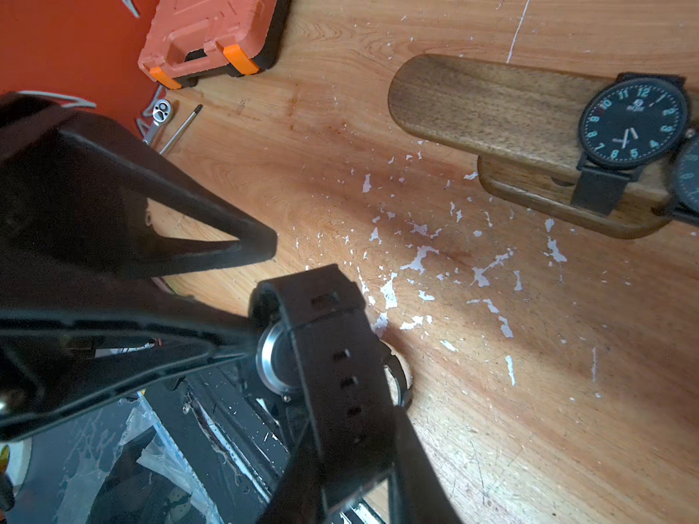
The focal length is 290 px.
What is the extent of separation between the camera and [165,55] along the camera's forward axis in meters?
0.450

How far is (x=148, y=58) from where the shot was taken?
18.63 inches

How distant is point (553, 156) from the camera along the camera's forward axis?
0.516 ft

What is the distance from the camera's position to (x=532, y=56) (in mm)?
251

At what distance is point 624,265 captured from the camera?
19.5 cm

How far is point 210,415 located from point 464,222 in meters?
0.334

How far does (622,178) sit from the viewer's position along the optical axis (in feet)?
0.456

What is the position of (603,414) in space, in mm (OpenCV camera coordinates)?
(164, 92, 186)

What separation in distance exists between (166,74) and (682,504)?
0.707 metres

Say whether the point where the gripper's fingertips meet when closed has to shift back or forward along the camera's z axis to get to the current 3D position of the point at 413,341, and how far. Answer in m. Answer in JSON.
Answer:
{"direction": "forward", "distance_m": 0.155}

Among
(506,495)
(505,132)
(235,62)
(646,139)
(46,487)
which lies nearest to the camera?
(646,139)

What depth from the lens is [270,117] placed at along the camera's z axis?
1.301ft

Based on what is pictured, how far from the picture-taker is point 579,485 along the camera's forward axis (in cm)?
18.5

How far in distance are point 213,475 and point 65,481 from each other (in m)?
0.299

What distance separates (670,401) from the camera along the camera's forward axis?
17.3 centimetres

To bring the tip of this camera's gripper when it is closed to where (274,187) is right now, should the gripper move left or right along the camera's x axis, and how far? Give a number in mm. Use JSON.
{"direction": "left", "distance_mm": 97}

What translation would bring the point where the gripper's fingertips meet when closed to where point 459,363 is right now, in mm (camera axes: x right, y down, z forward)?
(84, 27, 135)

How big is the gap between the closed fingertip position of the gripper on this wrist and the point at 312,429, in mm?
25

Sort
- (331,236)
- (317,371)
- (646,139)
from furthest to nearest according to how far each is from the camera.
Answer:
(331,236) → (646,139) → (317,371)

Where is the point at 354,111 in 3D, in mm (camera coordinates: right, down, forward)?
(6, -161, 332)

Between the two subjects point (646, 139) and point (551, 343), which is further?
point (551, 343)

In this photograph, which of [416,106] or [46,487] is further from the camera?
[46,487]

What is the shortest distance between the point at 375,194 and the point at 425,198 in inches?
2.05

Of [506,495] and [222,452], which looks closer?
[506,495]

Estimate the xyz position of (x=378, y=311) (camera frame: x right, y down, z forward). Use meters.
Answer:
(0.027, 0.043, 0.272)

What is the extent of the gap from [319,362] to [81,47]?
656 mm

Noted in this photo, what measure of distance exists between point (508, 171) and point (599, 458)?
0.625ft
